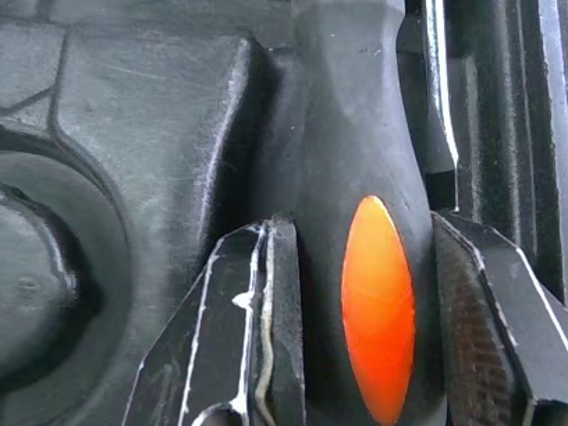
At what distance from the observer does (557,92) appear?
0.307ft

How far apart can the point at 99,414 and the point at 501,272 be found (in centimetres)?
6.1

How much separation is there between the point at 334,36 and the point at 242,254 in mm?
37

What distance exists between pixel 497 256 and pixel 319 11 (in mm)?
46

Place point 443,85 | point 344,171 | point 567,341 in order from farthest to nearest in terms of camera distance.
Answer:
1. point 443,85
2. point 344,171
3. point 567,341

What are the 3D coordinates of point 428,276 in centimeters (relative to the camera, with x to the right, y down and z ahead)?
(2.2, 1.0, 8.2)

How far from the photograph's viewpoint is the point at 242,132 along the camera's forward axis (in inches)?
3.86

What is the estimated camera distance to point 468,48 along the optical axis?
107mm

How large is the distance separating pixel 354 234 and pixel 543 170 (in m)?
0.039

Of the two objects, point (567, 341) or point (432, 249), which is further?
point (432, 249)

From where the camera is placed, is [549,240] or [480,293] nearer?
[480,293]

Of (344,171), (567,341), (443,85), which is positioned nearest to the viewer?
(567,341)

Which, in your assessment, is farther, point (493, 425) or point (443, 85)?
point (443, 85)

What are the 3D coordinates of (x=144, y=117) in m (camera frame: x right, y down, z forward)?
(-0.023, -0.016, 0.091)

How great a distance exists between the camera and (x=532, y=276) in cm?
7.1

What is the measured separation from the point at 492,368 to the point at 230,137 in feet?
0.182

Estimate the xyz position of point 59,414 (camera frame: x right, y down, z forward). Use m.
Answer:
(-0.035, 0.031, 0.088)

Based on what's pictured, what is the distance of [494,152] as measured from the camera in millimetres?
101

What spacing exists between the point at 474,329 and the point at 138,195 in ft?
0.178

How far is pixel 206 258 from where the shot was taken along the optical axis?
92 millimetres

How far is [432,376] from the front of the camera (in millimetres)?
82

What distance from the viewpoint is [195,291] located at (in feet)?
0.235

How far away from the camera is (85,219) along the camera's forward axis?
94 mm
